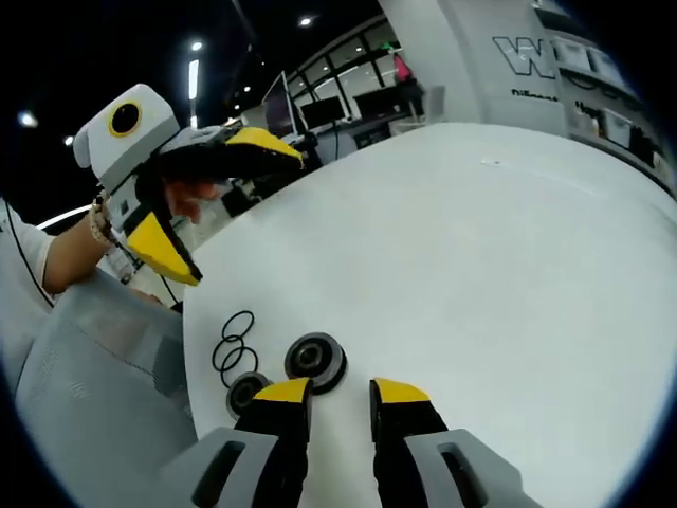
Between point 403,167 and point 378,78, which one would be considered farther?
point 378,78

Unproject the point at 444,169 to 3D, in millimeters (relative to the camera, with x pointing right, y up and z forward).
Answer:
(192, 184, 355)

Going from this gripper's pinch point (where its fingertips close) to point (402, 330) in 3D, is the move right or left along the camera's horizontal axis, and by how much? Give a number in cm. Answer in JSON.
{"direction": "right", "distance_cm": 4.1}

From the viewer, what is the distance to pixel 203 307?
0.889 ft

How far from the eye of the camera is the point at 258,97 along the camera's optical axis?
12.699 ft

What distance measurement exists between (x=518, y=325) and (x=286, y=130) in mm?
763

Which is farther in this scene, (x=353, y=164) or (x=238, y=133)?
(x=353, y=164)

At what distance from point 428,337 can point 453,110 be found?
2110 millimetres

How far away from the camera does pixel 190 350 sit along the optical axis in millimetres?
211

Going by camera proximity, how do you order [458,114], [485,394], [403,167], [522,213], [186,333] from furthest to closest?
[458,114], [403,167], [186,333], [522,213], [485,394]

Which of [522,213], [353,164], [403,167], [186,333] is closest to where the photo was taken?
[522,213]

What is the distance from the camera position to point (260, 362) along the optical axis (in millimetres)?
172

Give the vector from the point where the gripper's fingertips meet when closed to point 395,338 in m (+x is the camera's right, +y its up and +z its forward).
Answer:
(0.035, 0.012, 0.027)

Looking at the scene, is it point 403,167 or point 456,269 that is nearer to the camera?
point 456,269

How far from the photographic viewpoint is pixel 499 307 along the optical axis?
0.444 ft

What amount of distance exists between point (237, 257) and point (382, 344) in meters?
0.293

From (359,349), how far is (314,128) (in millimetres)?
2729

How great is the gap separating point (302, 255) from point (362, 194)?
169 mm

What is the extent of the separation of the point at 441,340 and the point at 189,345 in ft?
0.894

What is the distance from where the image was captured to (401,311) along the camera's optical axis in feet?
0.551

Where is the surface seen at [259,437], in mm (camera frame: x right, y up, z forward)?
(-25, -51, 50)

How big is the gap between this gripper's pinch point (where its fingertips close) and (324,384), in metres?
0.022

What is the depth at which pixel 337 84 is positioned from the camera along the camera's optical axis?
9.953ft

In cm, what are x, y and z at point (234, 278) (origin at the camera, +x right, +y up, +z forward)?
(-15.5, -1.5, 29.8)

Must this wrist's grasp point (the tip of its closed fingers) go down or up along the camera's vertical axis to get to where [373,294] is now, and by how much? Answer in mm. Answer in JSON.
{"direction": "up", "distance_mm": 39}

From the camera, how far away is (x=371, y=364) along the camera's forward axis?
0.142 meters

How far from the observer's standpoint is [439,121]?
1.516 m
